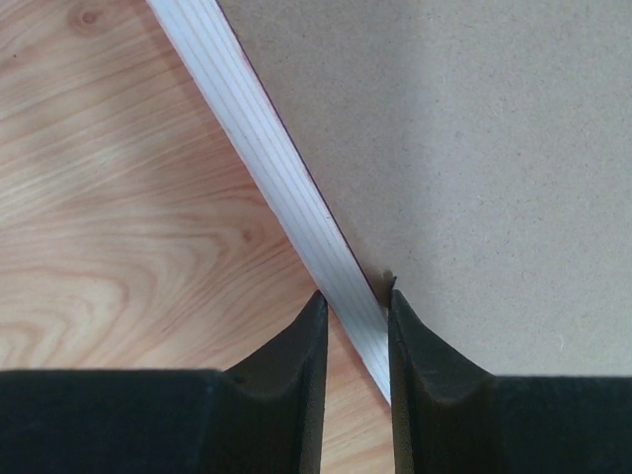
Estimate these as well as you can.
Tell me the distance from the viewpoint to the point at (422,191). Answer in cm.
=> 14.3 centimeters
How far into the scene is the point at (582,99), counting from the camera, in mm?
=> 136 millimeters
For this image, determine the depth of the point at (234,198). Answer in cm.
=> 14.0 centimeters
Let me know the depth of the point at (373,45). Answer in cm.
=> 12.5 centimeters
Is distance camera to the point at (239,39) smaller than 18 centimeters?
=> yes
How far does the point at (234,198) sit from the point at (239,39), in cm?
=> 4.7 centimeters
